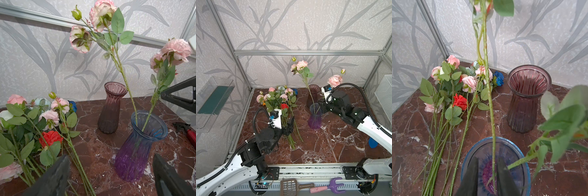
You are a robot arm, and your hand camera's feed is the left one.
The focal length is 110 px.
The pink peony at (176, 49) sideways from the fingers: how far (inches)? Best guess: 7.0 inches to the right.
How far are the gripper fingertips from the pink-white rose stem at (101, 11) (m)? 0.276 meters.
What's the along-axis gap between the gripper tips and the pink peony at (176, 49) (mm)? 246 millimeters forward.
